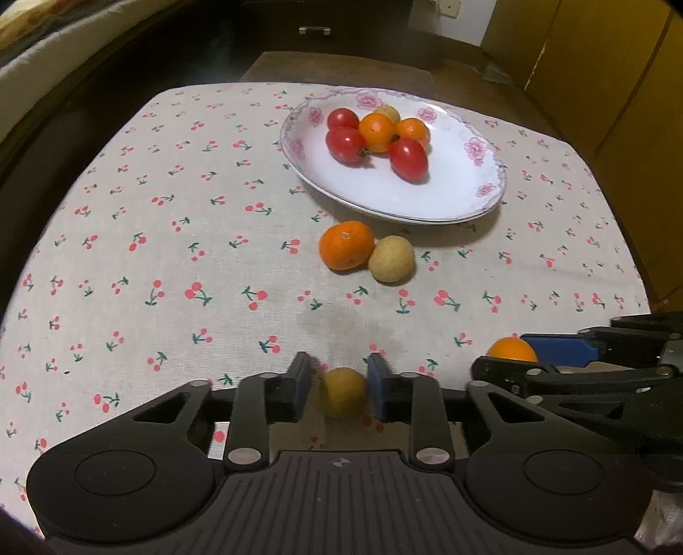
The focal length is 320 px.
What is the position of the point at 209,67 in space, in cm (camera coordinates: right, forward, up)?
(-36.9, 68.4, 62.0)

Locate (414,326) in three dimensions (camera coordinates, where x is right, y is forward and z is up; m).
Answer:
(0.046, 0.196, -0.024)

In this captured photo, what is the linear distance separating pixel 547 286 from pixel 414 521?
242mm

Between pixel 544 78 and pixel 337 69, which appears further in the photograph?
pixel 544 78

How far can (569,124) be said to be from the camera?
670 millimetres

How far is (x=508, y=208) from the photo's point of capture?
0.261 m

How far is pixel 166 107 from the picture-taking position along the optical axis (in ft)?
0.961

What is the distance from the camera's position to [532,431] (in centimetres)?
6.2

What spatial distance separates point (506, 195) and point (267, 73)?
352 millimetres

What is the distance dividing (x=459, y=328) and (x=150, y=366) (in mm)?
195

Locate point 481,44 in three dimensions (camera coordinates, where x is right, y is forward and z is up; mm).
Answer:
(635, 1021, 1101)

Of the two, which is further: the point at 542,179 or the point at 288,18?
the point at 288,18

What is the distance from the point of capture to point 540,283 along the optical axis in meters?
0.223

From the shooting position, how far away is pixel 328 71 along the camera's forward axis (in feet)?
1.258

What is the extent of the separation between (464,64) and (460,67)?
77 mm

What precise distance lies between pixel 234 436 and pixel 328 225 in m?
0.176

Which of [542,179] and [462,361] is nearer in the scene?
[462,361]

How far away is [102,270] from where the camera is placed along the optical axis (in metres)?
0.183

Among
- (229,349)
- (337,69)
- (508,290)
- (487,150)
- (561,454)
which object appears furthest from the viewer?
(337,69)

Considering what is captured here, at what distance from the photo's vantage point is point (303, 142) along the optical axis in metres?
0.245

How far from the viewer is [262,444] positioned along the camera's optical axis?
66mm

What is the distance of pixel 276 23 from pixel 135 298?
0.959m

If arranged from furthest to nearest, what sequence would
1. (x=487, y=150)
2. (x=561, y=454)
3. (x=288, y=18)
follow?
(x=288, y=18), (x=487, y=150), (x=561, y=454)
